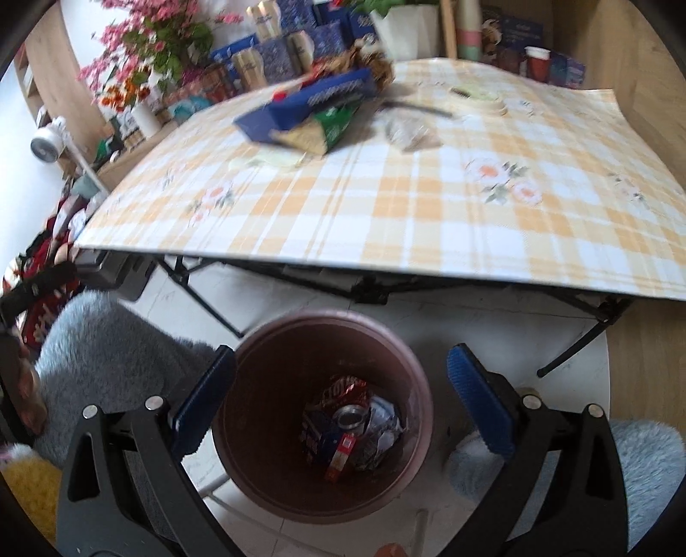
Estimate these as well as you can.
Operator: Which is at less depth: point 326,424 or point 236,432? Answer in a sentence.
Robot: It looks like point 236,432 is nearer.
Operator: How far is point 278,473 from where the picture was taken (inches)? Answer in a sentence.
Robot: It's 10.8 inches away.
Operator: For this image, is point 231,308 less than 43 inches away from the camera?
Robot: yep
